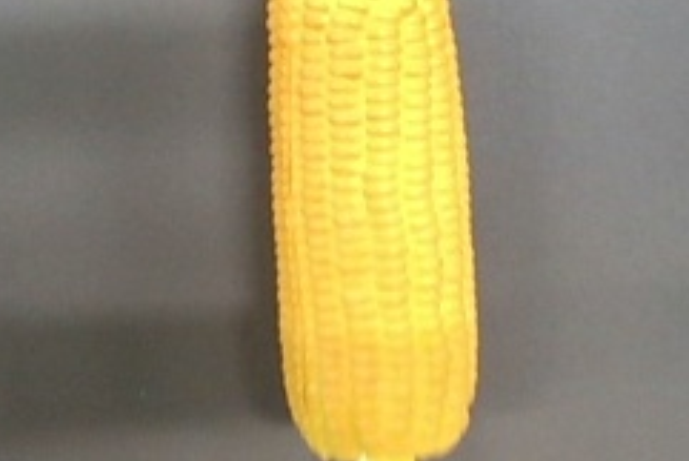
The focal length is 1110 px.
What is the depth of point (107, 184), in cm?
30.1
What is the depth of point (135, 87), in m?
0.30
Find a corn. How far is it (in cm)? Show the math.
Pixel: (367, 170)
Opposite edges: (270, 143), (464, 131)
Apparent span = sqrt((464 - 270)^2 + (143 - 131)^2) = 194 px
Real span ≈ 4.7 cm
Depth = focal length * real span / apparent span = 1110 * 4.7 / 194 = 26.9 cm
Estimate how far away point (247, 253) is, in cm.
30.5
